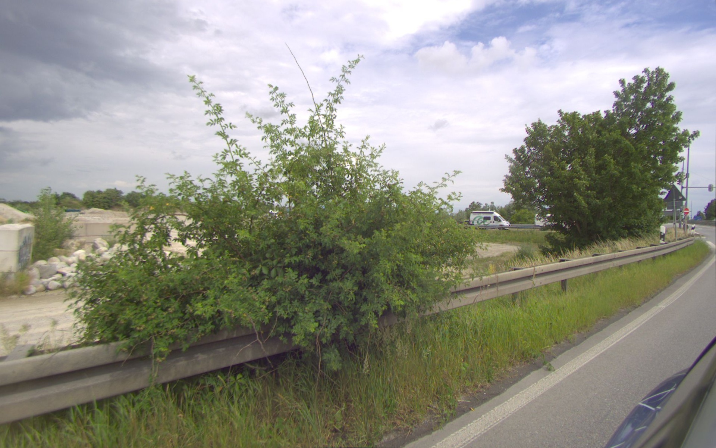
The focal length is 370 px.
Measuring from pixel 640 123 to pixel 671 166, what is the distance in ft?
8.66

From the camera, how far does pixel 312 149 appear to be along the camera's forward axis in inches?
137

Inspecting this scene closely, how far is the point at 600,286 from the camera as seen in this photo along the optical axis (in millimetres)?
7015

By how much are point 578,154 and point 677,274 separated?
10800mm

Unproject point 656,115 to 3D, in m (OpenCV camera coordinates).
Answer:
(15.30, -5.03, 18.67)

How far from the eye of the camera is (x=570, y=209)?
21408 millimetres

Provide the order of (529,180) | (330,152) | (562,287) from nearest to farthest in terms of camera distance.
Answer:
(330,152) → (562,287) → (529,180)

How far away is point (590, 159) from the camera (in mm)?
18544

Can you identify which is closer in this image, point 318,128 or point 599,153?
point 318,128

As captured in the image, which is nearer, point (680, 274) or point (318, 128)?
point (318, 128)

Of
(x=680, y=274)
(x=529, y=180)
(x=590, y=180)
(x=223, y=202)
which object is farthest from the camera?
(x=529, y=180)

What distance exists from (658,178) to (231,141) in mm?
25365

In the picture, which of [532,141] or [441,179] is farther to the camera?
[532,141]

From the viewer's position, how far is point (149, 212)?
2631mm

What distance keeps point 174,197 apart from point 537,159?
2280 cm

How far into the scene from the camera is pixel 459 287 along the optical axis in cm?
1665

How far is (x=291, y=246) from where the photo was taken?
2.74 metres

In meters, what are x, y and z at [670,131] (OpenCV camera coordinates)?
(14.70, -3.92, 17.18)

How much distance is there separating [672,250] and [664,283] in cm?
730

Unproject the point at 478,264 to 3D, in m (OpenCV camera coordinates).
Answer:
(8.13, 2.76, 23.99)

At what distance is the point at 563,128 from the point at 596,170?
262 cm

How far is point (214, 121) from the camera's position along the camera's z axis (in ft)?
9.25

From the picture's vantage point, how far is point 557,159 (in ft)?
64.4
